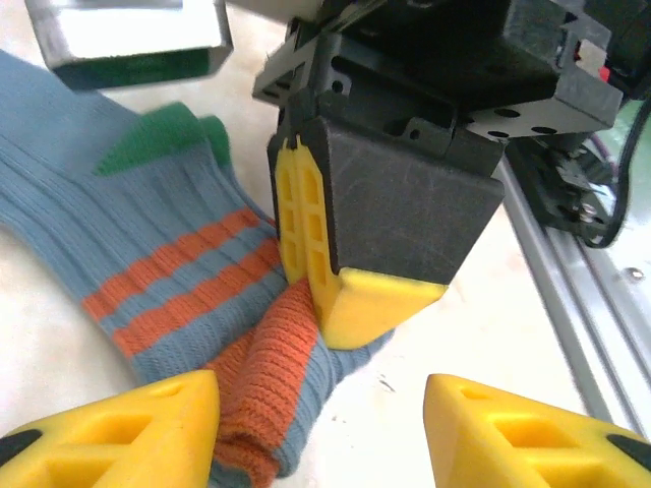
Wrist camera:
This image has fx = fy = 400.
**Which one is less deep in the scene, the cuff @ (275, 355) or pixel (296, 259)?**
The cuff @ (275, 355) is nearer the lens.

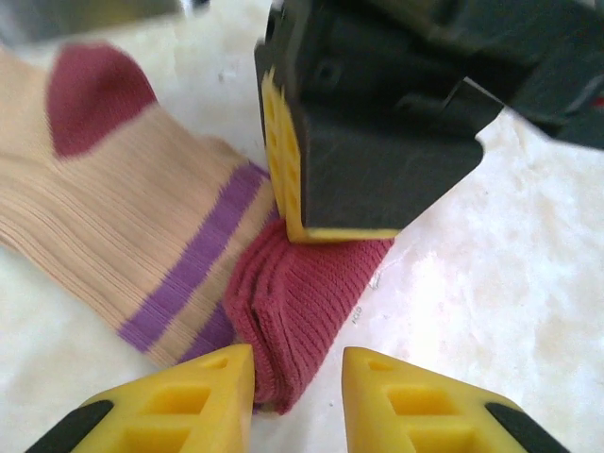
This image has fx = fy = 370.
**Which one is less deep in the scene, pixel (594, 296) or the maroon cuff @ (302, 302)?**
The maroon cuff @ (302, 302) is nearer the lens.

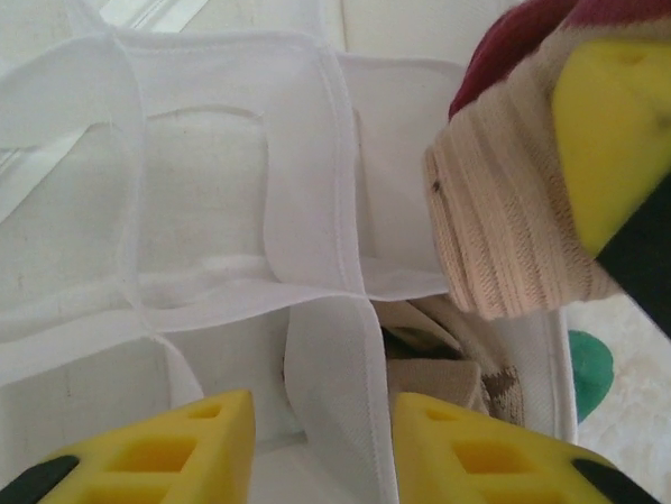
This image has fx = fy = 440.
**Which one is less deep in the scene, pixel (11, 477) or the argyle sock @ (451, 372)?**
The argyle sock @ (451, 372) is nearer the lens.

